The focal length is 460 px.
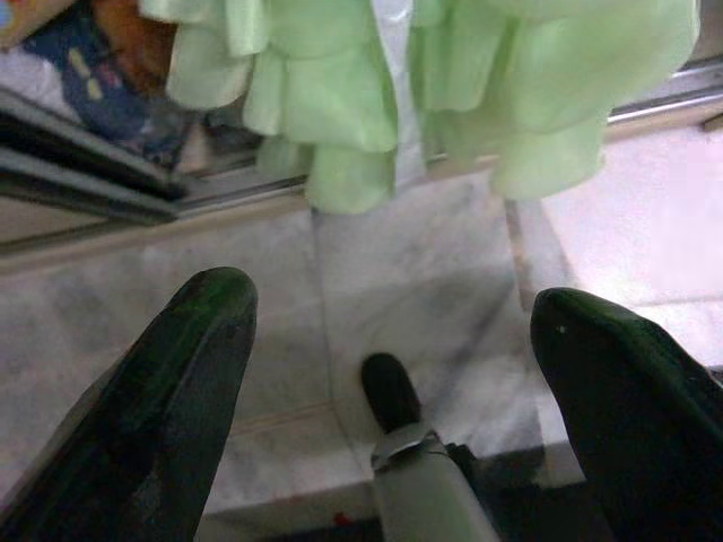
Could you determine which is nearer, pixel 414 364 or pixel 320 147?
pixel 320 147

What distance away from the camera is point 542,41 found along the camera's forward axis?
0.222 metres

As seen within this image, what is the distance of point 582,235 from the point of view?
0.659m

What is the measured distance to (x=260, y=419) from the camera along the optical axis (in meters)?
0.689

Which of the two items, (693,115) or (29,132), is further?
(693,115)

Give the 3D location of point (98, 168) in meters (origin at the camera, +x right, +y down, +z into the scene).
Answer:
(-0.257, -0.099, 0.445)

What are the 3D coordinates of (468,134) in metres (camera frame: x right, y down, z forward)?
(0.070, -0.091, 0.309)

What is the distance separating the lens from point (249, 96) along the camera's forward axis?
0.294 meters

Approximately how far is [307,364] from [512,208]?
1.235 ft

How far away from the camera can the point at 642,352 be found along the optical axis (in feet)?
0.227

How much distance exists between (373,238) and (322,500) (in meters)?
0.399

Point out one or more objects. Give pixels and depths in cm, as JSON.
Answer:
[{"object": "pale stone floor", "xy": [429, 283], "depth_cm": 67.5}]

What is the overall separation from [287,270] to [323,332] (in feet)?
0.349

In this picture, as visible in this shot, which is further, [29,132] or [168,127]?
[168,127]

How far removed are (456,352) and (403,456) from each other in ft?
1.215

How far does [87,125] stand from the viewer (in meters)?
0.426

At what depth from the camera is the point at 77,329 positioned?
2.302 feet

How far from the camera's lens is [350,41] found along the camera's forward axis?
0.804 feet
